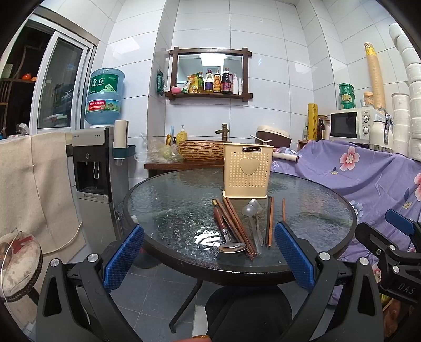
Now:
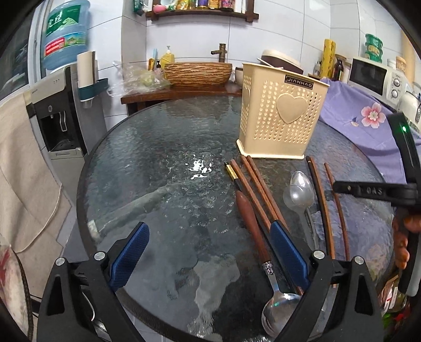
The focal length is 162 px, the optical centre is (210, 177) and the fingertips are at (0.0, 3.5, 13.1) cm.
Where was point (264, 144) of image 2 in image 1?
[236, 189]
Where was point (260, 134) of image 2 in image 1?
[233, 183]
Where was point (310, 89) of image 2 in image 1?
[259, 152]
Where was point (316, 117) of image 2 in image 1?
[269, 168]
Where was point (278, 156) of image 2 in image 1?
[248, 197]
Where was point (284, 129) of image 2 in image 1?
[247, 179]
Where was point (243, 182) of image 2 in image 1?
[220, 206]
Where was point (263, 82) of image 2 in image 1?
[230, 152]
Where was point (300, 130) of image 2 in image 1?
[258, 178]
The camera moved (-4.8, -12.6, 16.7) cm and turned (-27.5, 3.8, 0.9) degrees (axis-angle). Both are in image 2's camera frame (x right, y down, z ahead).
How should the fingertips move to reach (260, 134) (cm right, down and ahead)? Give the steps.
Same point in image 1: (233, 183)
Lens distortion: too large to triangulate
Depth ≈ 24.7 cm
Right of the camera ≈ 8.2 cm
Down from the camera ≈ -7.0 cm
From the fingertips = (right, down, depth) - fingertips = (8.2, -7.0, 24.7) - (0.0, 3.5, 13.1) = (8.2, -10.5, 11.6) cm
If I closed now, would that point be between the fingertips? no
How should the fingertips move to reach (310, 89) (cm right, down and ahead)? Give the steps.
Same point in image 1: (259, 152)
Lens distortion: too large to triangulate
Depth ≈ 18.6 cm
Right of the camera ≈ 15.4 cm
Down from the camera ≈ -13.4 cm
From the fingertips = (right, down, depth) - fingertips = (15.4, -13.4, 18.6) - (0.0, 3.5, 13.1) = (15.4, -16.9, 5.5) cm
If I closed now, would that point be between the fingertips? no
